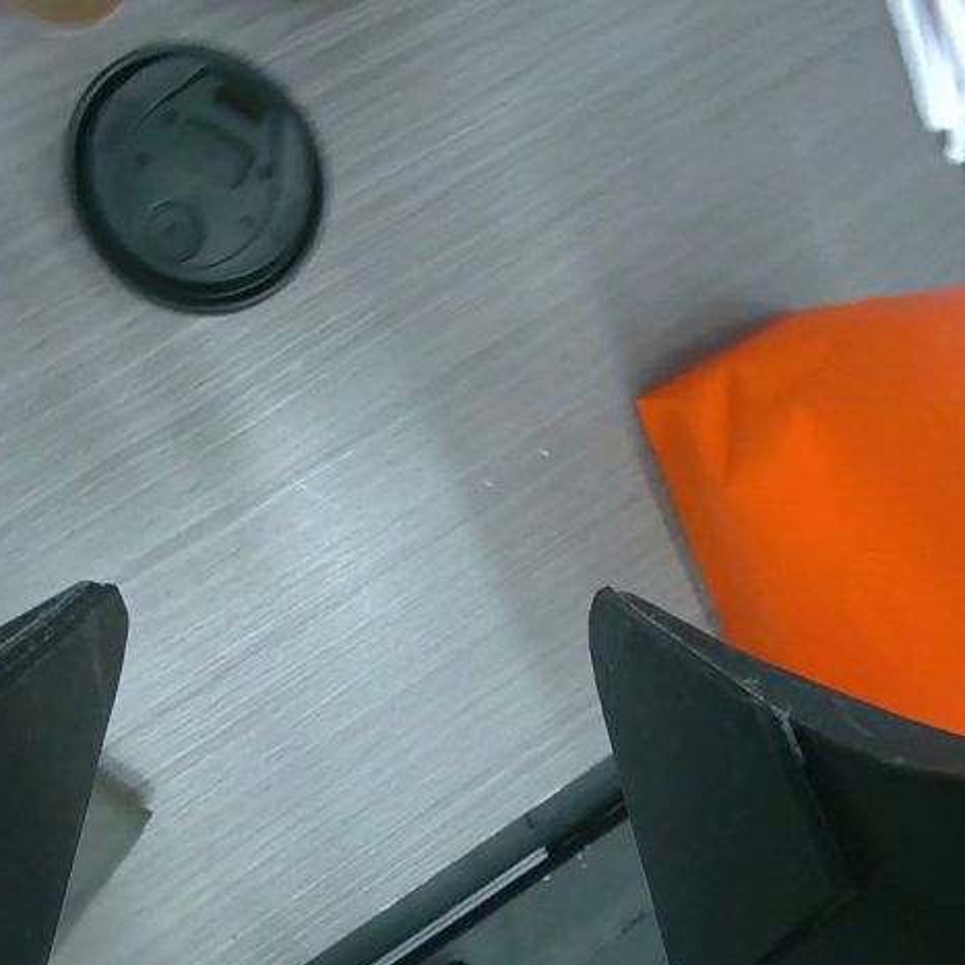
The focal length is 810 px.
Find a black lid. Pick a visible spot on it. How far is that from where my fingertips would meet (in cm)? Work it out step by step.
Where the fingertips would meet: pixel (355, 600), depth ≈ 14.9 cm
Black lid: pixel (197, 176), depth ≈ 26.4 cm
Forward = object depth − fingertip depth = 26.4 − 14.9 = 11.5 cm
Right of the fingertips ≈ -5.4 cm
Down from the fingertips ≈ -12.4 cm
Straight-line distance = √(forward² + right² + down²) = √(11.5² + (-5.4)² + (-12.4)²) = 17.8 cm
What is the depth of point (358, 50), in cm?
37.1
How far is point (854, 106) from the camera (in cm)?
44.1
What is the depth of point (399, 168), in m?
0.38
